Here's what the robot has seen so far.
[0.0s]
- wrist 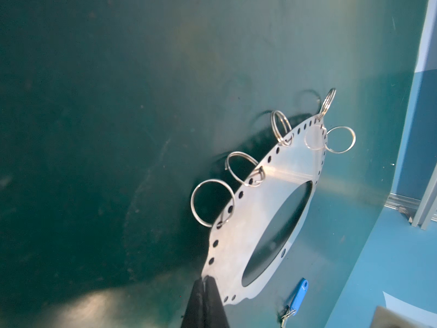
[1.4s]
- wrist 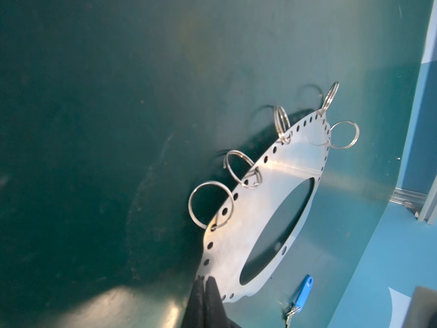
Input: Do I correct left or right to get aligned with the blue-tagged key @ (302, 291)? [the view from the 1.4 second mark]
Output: Right
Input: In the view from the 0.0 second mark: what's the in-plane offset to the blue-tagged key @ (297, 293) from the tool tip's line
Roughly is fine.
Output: Right by 13 cm, down by 15 cm
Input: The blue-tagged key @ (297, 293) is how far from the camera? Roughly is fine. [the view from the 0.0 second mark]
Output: 25 cm
